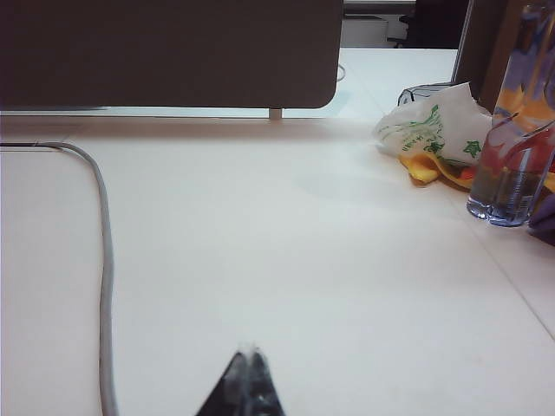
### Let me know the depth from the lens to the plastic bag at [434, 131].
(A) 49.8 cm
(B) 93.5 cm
A

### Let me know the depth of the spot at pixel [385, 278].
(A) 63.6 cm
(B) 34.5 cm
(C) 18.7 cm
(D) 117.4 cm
B

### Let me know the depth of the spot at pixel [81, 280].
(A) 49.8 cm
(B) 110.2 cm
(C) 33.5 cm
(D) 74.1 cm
C

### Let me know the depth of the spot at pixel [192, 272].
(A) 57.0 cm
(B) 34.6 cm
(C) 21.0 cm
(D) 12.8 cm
B

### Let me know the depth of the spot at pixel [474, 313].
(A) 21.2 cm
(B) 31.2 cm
B

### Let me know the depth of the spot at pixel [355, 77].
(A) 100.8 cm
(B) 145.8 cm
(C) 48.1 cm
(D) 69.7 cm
A

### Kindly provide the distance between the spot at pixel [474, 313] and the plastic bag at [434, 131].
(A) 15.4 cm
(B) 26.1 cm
B

